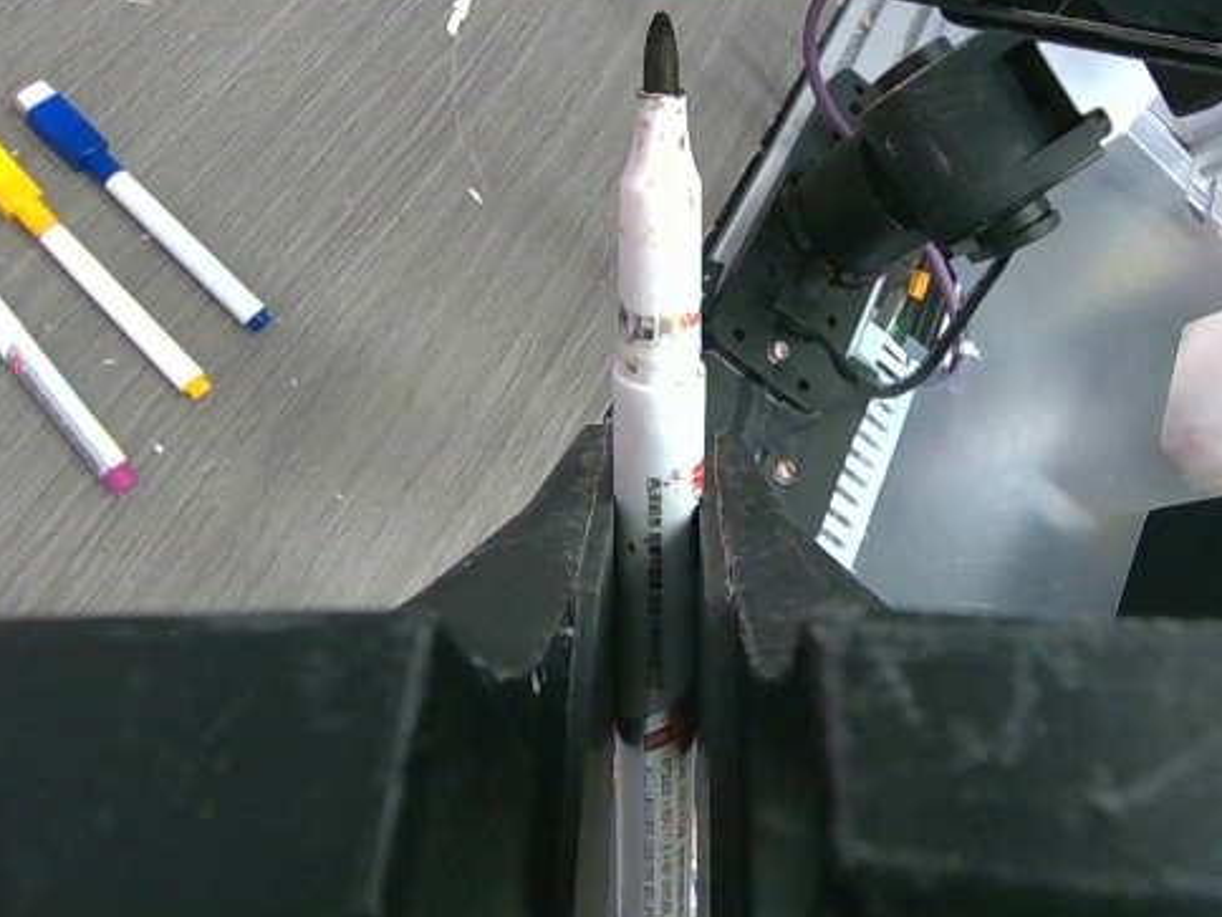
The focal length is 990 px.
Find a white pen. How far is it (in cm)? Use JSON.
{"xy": [49, 112], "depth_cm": 33.0}
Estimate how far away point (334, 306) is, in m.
0.371
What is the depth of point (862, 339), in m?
0.501
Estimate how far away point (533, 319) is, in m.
0.413
